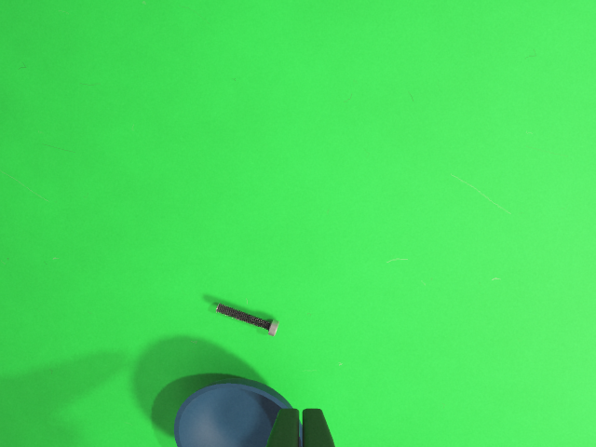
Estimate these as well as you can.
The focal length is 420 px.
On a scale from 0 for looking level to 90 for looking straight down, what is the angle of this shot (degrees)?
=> 71
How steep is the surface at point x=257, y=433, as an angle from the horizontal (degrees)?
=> 0
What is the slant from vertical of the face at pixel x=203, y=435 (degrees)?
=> 39
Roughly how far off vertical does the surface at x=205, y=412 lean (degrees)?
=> 48
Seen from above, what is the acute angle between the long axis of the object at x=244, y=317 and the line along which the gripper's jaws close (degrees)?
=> 18
